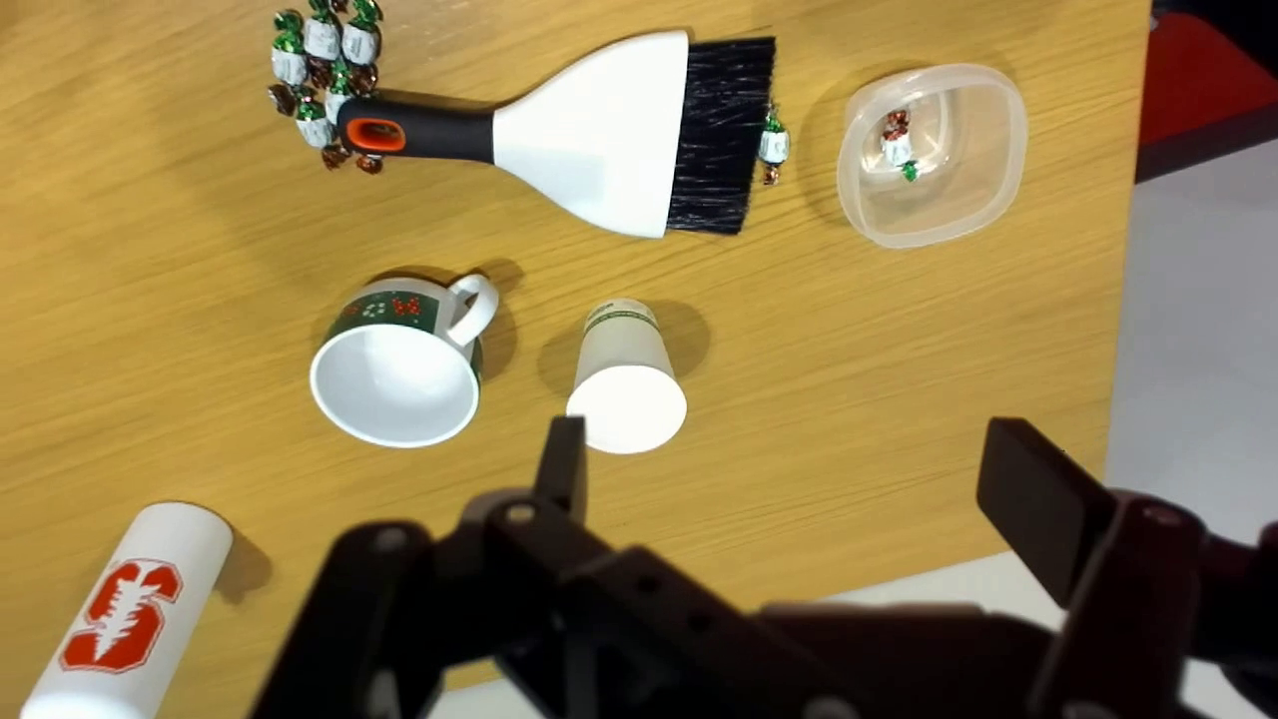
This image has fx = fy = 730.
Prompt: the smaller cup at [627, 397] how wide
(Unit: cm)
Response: 7.9 centimetres

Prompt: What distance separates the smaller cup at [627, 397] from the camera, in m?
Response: 0.538 metres

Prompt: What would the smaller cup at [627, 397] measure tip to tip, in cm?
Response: 12.3 centimetres

